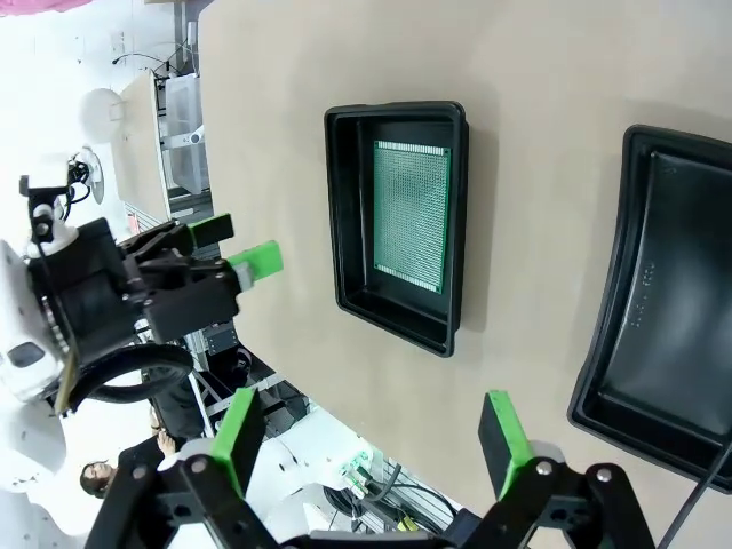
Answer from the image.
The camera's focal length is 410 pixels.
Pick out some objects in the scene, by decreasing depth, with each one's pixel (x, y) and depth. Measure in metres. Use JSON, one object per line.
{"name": "clear plastic bin", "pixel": [188, 165], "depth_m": 1.665}
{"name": "black plastic tray", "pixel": [427, 319], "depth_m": 0.352}
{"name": "black plastic tray", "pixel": [654, 381], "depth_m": 0.214}

